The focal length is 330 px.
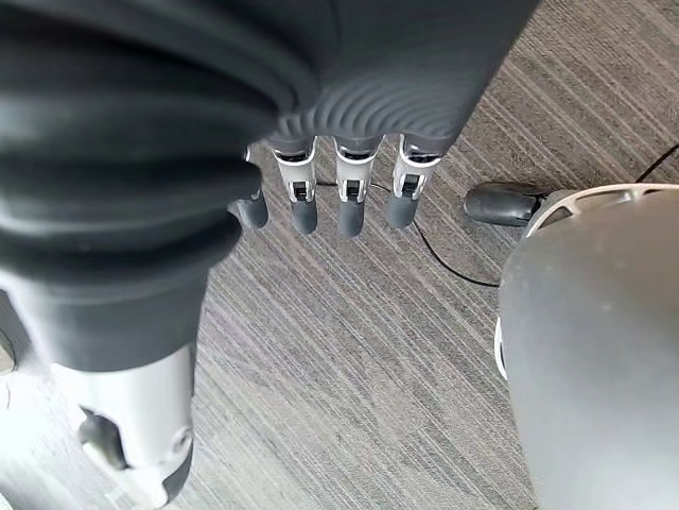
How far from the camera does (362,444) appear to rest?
2.657 feet

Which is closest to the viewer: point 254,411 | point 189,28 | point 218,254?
point 189,28

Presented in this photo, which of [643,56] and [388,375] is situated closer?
[643,56]

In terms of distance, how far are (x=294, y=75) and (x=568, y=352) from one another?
159mm

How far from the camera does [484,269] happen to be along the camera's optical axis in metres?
0.589

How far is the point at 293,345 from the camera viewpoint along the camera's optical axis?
804 millimetres

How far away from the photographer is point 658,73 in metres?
0.467

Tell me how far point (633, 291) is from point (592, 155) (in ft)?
1.669

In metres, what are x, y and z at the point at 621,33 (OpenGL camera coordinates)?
(0.430, 0.344, -0.470)

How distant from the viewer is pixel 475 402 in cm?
65.6

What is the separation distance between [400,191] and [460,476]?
2.549 feet

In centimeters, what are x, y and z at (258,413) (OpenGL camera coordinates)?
(-18.5, -40.6, -95.8)

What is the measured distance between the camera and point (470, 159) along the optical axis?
1.826 ft

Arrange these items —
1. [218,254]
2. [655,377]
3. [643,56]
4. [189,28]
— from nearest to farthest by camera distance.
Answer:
[189,28], [218,254], [655,377], [643,56]

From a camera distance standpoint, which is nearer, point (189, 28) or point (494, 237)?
point (189, 28)

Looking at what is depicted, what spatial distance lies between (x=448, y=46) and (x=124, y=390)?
9.0cm

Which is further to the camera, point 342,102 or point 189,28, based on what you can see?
point 342,102

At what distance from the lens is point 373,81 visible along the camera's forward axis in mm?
72

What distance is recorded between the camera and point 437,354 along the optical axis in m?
0.662

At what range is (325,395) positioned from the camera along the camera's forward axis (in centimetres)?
81.0

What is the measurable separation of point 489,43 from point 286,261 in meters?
0.678

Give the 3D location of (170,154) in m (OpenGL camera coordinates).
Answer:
(-0.023, 0.018, -0.051)

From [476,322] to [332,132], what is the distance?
0.611m
